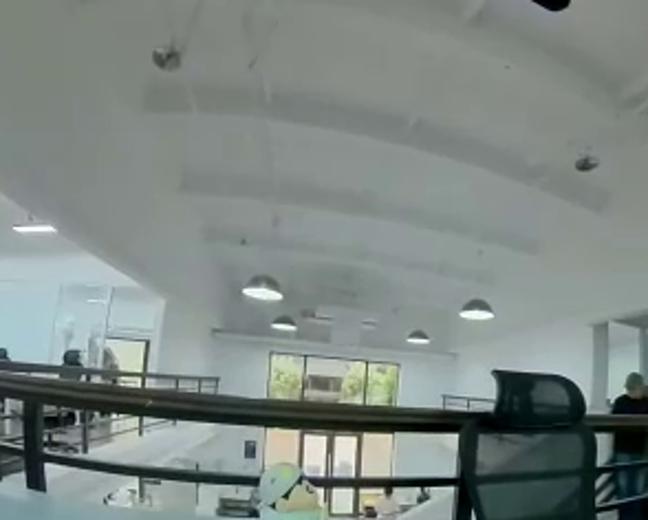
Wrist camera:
the surface at [322, 380] z-depth - 6.17 metres
the surface at [611, 267] z-depth - 3.40 metres
the surface at [446, 159] z-depth - 3.75 metres
